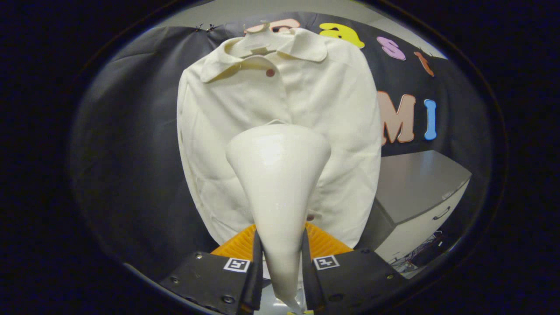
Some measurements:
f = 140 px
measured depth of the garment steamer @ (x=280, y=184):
4.3 inches.
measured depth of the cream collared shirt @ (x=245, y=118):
7.9 inches.
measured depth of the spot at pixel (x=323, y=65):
6.6 inches.
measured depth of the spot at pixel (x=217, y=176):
9.2 inches.
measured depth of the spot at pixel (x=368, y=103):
7.4 inches.
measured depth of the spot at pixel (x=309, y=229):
4.5 inches.
